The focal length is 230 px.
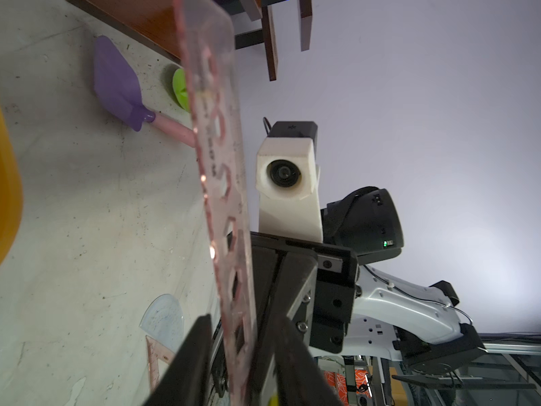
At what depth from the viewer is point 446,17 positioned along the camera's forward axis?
0.60 m

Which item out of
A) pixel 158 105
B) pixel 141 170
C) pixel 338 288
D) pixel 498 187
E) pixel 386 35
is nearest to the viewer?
pixel 338 288

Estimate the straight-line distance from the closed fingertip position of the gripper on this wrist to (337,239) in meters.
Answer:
0.16

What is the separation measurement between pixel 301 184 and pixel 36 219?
201 millimetres

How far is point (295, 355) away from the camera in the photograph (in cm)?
7.4

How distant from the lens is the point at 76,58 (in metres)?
0.20

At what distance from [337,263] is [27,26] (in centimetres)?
29.8

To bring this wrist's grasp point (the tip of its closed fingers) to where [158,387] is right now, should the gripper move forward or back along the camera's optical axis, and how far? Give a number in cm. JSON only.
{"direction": "back", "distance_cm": 3.5}

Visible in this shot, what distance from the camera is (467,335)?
0.36 m

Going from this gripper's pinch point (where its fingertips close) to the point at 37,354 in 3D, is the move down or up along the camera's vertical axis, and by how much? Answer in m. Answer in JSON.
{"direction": "down", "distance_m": 0.056}

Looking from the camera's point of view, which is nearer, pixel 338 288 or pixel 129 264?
pixel 338 288

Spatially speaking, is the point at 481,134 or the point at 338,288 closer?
the point at 338,288

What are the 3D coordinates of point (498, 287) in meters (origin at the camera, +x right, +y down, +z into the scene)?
(0.664, 0.232, 0.751)

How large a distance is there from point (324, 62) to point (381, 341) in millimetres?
629

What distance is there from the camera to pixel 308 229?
7.03 inches

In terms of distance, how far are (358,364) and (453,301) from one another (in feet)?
1.80

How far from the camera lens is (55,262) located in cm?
16.9

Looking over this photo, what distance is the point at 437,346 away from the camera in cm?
37.1

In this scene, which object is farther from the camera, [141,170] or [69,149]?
[141,170]

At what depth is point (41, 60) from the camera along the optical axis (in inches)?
6.61

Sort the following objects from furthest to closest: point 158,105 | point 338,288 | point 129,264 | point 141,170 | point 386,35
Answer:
point 386,35 → point 158,105 → point 141,170 → point 129,264 → point 338,288

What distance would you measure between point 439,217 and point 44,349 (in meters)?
0.86

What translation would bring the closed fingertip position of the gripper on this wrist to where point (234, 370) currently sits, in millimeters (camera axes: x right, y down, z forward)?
(-4, 10, -9)

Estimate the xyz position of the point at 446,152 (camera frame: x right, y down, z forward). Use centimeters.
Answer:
(47.2, -12.9, 67.4)

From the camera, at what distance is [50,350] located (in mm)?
161

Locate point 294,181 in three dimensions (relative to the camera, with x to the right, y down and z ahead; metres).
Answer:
(0.014, -0.012, 0.140)

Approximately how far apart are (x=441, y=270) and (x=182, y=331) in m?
0.77
